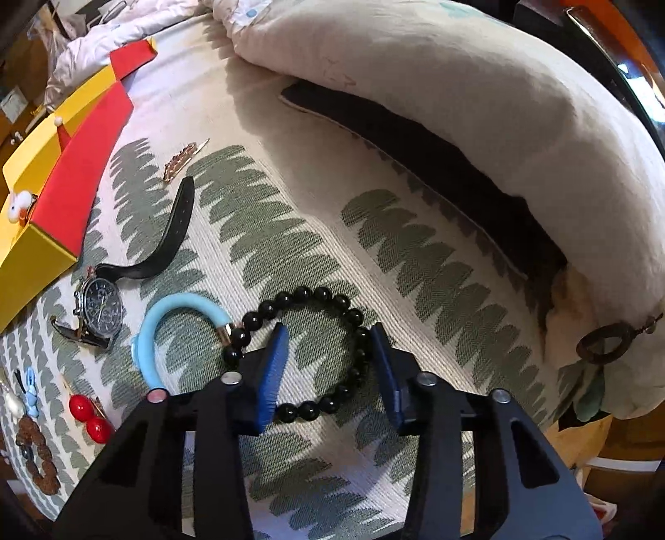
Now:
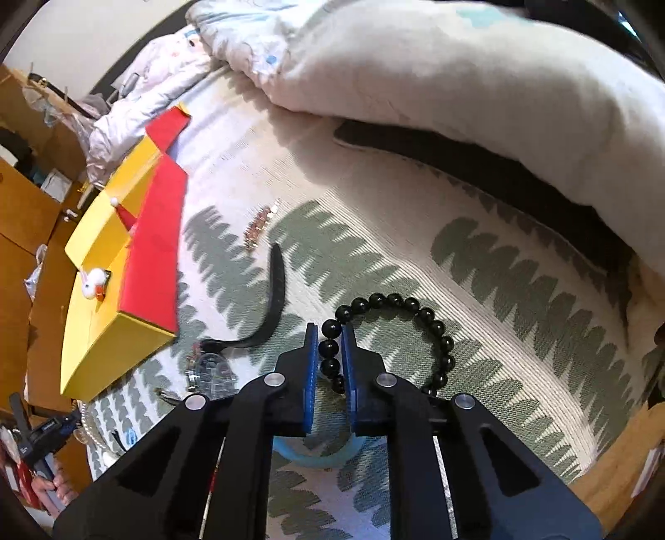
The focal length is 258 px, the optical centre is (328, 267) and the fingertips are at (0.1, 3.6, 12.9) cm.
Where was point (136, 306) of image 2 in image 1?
[48, 223]
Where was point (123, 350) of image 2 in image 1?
[29, 273]
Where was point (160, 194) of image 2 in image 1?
[101, 118]
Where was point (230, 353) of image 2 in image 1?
[123, 284]
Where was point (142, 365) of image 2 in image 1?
[45, 293]
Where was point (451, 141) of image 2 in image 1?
[393, 115]
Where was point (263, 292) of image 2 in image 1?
[165, 224]
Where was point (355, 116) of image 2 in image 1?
[307, 76]
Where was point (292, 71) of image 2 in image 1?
[264, 25]
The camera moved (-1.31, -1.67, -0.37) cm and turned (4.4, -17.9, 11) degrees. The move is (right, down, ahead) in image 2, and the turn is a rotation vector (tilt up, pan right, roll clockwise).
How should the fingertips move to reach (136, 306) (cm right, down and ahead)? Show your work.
Match in image 1: (48, 223)
Lens distortion: too large to triangulate
Estimated depth ≈ 14.6 cm
Right of the camera ≈ -13.7 cm
Down from the camera ≈ 2.8 cm
Offset = (right, down, depth) - fingertips = (-13.7, 2.8, 14.6) - (0.1, 3.6, 12.9) = (-13.8, -0.8, 1.7) cm
Would the fingertips close on that exact spot? no
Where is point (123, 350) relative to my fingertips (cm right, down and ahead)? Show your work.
Match in image 1: (29, 273)
Lens distortion: too large to triangulate
Estimated depth ≈ 16.3 cm
Right of the camera ≈ -17.8 cm
Down from the camera ≈ 7.2 cm
Offset = (right, down, depth) - fingertips = (-17.8, 7.2, 16.3) - (0.1, 3.6, 12.9) = (-17.9, 3.6, 3.4) cm
Would the fingertips close on that exact spot? no
